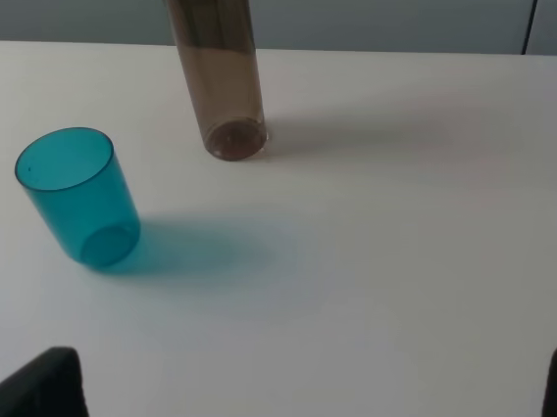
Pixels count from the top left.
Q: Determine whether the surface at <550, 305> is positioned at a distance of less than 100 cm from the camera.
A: yes
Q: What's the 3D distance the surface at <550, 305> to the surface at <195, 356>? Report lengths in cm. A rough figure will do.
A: 25 cm
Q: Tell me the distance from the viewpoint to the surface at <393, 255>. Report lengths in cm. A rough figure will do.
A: 45 cm
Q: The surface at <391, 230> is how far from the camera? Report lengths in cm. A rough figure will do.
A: 47 cm
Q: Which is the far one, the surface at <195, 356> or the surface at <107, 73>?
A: the surface at <107, 73>
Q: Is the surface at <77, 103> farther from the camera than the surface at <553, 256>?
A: yes
